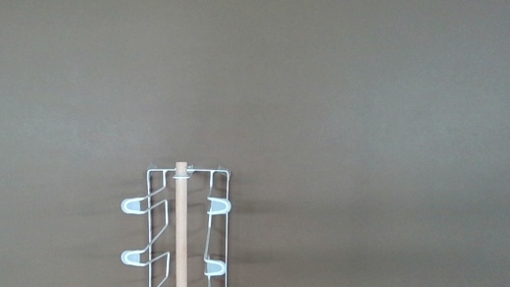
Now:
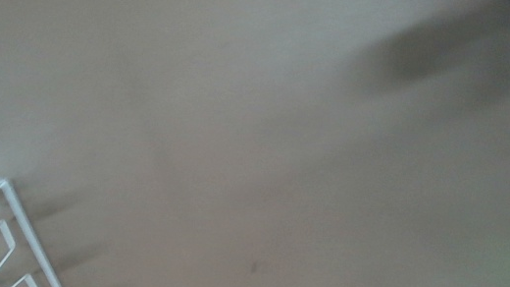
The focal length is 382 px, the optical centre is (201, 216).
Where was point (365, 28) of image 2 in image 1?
out of view
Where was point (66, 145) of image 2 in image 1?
[287, 162]
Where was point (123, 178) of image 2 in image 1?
[320, 206]
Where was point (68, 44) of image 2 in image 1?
[326, 84]
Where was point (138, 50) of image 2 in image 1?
[380, 109]
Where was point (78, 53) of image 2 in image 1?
[331, 93]
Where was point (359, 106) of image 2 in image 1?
out of view
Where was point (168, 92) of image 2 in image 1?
[388, 151]
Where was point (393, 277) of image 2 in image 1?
out of view
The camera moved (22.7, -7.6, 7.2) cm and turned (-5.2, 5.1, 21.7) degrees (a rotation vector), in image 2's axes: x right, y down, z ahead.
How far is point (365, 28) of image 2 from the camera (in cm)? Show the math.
Match in image 1: out of view, so can't triangulate
Depth ≈ 56.4 cm
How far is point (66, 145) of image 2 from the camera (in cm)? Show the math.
Match in image 1: (287, 162)
Lens distortion: small
Without the rotation = (287, 162) rotated by (5.2, -5.1, -21.7) degrees = (221, 106)
Shift in x = 221 - 66 = 155 px
Pixels from centre = 221 - 201 = 20 px
Depth = (focal length × move right - pixels from centre × move ahead) / shift = (382 × 22.7 - 20 × 7.2) / 155 = (8671.4 - 144) / 155 = 8527.4 / 155 = 55.0 cm
